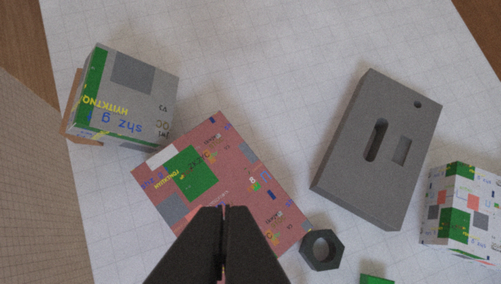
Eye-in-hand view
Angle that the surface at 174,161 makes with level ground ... 0°
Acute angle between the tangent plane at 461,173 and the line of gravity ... 90°
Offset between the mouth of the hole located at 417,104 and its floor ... 0.3 inches
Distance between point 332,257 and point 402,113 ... 7.2 inches
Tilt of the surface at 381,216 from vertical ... 89°
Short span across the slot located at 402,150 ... 0.6 inches
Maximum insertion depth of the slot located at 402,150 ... 0.2 inches
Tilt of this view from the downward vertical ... 18°
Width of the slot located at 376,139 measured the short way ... 0.6 inches
